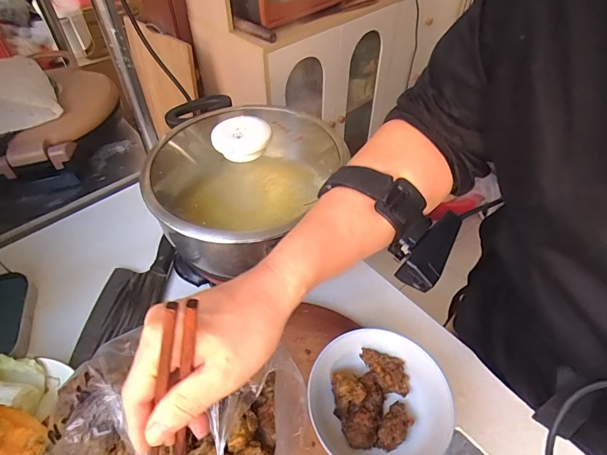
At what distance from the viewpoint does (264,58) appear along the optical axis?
99.3 centimetres

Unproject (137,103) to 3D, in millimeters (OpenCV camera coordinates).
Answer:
(-281, -209, 629)

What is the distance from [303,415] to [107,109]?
66.4 cm

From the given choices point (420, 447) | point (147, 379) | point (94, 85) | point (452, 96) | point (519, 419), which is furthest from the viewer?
point (94, 85)

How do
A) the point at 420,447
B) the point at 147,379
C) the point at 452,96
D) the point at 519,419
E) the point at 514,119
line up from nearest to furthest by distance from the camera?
the point at 147,379, the point at 514,119, the point at 452,96, the point at 420,447, the point at 519,419

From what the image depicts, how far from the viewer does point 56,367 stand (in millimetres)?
439

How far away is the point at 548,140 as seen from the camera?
231 millimetres

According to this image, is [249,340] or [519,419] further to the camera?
[519,419]

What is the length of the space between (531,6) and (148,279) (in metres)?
0.519

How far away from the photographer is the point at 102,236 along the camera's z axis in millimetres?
613

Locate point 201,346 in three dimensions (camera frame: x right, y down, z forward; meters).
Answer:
(-0.060, 0.070, 0.224)

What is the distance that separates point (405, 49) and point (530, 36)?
1410 millimetres

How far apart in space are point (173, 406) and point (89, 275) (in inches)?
16.69

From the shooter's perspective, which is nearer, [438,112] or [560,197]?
[560,197]

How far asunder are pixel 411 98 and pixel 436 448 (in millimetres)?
304

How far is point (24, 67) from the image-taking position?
59.4 cm

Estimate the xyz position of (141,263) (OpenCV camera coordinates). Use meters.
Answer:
(-0.257, 0.057, 0.596)

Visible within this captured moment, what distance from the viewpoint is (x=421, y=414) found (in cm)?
39.3

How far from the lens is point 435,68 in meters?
0.302

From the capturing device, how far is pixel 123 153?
28.51 inches

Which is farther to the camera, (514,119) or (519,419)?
(519,419)

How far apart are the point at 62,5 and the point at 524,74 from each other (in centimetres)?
162.3

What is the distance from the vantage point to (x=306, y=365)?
0.455 meters
